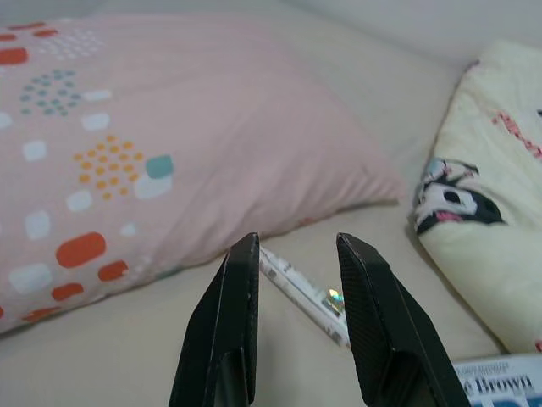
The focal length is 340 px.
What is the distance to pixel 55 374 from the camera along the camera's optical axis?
0.970 ft

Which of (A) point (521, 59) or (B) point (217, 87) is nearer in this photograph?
(B) point (217, 87)

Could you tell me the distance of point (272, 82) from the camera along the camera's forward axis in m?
0.39

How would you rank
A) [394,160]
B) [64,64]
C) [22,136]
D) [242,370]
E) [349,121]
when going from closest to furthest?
[242,370] → [22,136] → [64,64] → [349,121] → [394,160]

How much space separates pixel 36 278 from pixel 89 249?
44 millimetres

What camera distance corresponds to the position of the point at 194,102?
0.35 meters

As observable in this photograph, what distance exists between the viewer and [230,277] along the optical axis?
0.273 ft

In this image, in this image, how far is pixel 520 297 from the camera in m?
0.33

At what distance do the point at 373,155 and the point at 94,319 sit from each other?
34.7 cm

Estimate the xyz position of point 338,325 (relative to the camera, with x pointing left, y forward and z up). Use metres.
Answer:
(-0.068, 0.338, -0.124)

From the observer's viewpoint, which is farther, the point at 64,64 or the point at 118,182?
the point at 64,64

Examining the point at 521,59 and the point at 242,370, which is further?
the point at 521,59

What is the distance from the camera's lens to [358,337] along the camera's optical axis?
0.09 m

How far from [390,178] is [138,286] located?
1.050ft

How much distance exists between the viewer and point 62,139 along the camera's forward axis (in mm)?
299

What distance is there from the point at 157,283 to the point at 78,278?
0.260 ft

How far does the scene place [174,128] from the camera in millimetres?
330

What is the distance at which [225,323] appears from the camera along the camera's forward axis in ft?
0.23

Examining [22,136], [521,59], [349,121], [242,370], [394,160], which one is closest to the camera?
[242,370]

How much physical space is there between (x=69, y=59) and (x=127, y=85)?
64 mm

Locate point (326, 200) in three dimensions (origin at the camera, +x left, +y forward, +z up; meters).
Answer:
(-0.065, 0.393, -0.002)

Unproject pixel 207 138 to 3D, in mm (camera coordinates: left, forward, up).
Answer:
(61, 337, 59)

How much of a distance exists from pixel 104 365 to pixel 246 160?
22.7 cm
